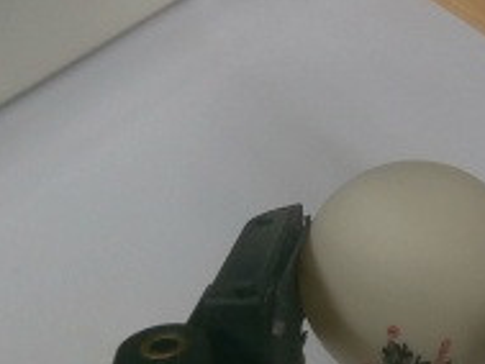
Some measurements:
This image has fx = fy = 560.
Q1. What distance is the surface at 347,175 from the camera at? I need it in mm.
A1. Approximately 319 mm

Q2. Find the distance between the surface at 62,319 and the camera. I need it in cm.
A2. Approximately 29.8 cm

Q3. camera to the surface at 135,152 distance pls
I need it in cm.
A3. Approximately 34.5 cm

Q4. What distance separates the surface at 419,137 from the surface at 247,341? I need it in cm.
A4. Approximately 27.8 cm

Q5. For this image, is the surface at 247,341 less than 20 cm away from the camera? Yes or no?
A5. Yes

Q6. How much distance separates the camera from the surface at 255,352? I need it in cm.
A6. Approximately 7.4 cm

